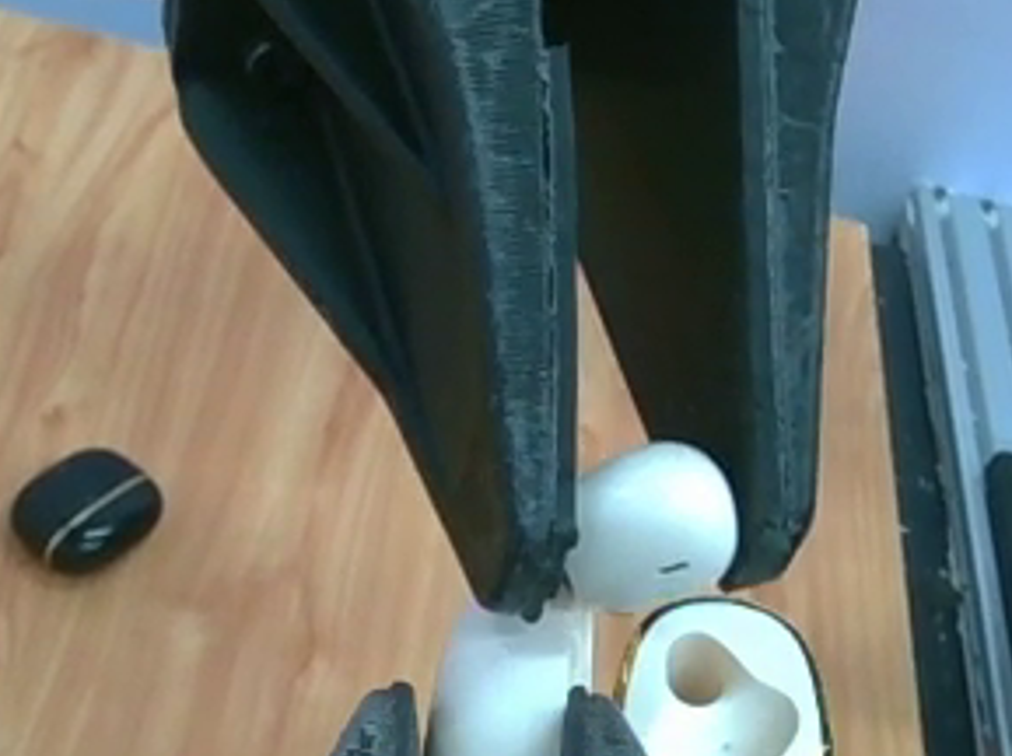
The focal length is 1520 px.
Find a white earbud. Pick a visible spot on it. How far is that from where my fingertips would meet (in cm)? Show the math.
Where the fingertips would meet: at (492, 720), depth ≈ 14.9 cm
White earbud: at (649, 502), depth ≈ 13.6 cm
Ahead = object depth − fingertip depth = 13.6 − 14.9 = -1.3 cm
Right of the fingertips ≈ 1.4 cm
Down from the fingertips ≈ -2.1 cm
Distance = √(ahead² + right² + down²) = √((-1.3)² + 1.4² + (-2.1)²) = 2.8 cm
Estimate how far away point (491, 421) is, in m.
0.132
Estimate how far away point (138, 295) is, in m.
0.668
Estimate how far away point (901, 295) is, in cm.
82.1
